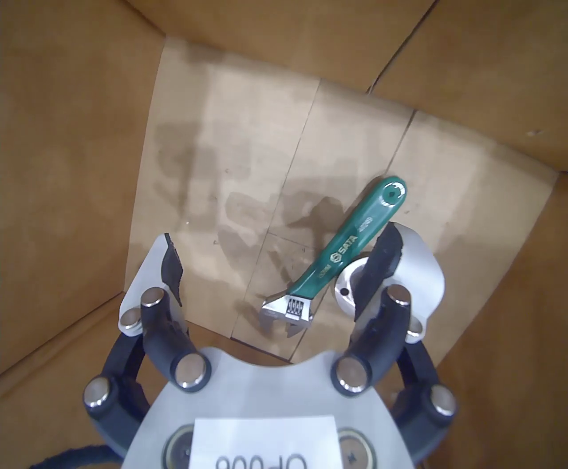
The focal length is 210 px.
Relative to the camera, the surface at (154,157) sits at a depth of 6.4 in.
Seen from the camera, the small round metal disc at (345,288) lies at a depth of 6.2 in.
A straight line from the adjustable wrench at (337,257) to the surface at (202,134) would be 5.1 in long.
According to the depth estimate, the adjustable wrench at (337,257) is 5.9 in from the camera.
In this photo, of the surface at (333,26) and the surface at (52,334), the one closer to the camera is the surface at (333,26).
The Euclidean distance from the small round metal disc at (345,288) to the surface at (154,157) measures 6.9 in.
